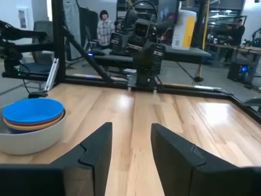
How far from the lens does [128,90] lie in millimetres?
741

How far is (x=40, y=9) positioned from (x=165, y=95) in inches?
185.80

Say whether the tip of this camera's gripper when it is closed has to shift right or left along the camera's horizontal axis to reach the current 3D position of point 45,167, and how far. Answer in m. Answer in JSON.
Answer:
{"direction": "left", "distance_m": 0.020}

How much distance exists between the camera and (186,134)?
0.46 m

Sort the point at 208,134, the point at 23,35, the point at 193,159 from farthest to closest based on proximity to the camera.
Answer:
the point at 23,35, the point at 208,134, the point at 193,159

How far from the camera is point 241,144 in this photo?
0.44 m

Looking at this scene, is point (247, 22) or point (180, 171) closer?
point (180, 171)

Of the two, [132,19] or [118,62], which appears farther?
[118,62]

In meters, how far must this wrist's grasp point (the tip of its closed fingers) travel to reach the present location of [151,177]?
0.24

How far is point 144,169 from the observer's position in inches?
12.96

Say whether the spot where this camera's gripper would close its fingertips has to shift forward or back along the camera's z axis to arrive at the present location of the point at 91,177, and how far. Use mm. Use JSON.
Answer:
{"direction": "back", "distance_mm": 52}

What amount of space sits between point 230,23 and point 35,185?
18.292ft

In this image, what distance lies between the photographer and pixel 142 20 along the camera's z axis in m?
0.56

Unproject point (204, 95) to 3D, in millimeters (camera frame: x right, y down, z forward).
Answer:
(305, -10, 752)

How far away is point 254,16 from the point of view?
433.3 cm

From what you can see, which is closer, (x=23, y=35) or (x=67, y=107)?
(x=67, y=107)

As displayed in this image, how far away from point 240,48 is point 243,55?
0.646ft

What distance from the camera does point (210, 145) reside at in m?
0.42

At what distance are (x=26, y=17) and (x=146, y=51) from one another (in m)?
4.67

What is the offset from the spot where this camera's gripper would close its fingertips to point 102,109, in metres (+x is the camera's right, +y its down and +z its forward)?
(-0.092, 0.017, 0.441)

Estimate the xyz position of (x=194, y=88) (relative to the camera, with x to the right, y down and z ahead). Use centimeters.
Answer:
(28.6, -4.5, 80.4)

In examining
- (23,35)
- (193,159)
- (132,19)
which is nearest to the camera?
(193,159)

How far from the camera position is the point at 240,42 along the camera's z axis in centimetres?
456.8

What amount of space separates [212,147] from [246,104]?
1.111ft

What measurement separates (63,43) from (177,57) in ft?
2.23

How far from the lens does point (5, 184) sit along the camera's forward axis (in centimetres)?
3.3

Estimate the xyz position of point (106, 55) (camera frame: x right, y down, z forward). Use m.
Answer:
(-0.164, -0.286, 1.177)
